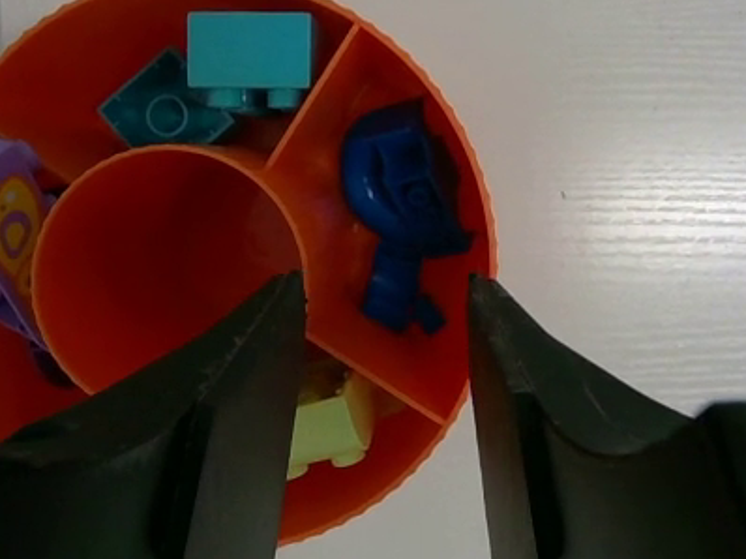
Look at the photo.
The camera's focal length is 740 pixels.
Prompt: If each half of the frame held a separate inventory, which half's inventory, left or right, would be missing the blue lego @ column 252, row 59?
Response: Right.

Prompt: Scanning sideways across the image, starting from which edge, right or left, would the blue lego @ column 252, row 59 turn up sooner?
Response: Left.

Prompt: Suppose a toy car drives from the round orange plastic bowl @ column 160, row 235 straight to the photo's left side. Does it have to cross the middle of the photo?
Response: No.

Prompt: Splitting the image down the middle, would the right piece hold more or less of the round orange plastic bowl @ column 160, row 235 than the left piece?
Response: Less.

